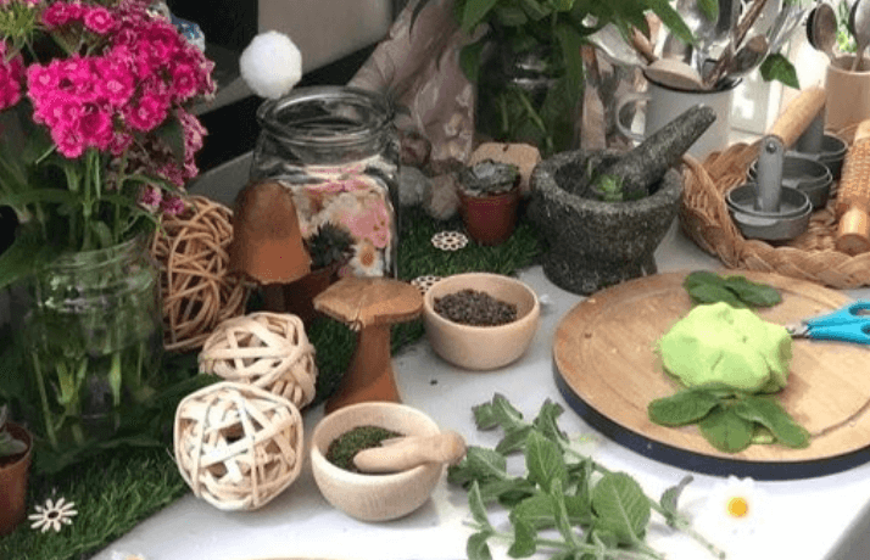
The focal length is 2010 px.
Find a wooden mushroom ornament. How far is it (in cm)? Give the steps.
Position in the image: (371, 332)
Opposite edges: (363, 401), (374, 278)
Span in pixels = sqrt((374 - 363)**2 + (401 - 278)**2) = 123 px
Physical span ~ 9.7 cm
Depth = focal length * physical span / span in pixels = 2010 * 9.7 / 123 = 158.5 cm
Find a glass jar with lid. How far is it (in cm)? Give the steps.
Position in the image: (335, 169)
Opposite edges: (299, 89), (384, 274)
Span in pixels = sqrt((384 - 299)**2 + (274 - 89)**2) = 204 px
Physical span ~ 17.3 cm
Depth = focal length * physical span / span in pixels = 2010 * 17.3 / 204 = 170.5 cm
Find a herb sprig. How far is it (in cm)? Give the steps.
Position in the image: (729, 418)
Opposite edges: (650, 403), (808, 432)
Span in pixels = sqrt((808 - 650)**2 + (432 - 403)**2) = 161 px
Physical span ~ 12.7 cm
Depth = focal length * physical span / span in pixels = 2010 * 12.7 / 161 = 158.6 cm
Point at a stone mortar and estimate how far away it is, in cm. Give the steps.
Position in the image: (597, 224)
Opposite edges: (529, 205), (659, 242)
Span in pixels = sqrt((659 - 529)**2 + (242 - 205)**2) = 135 px
Physical span ~ 11.9 cm
Depth = focal length * physical span / span in pixels = 2010 * 11.9 / 135 = 177.2 cm
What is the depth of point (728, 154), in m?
1.994
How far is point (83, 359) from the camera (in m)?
1.501
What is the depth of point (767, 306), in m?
1.760
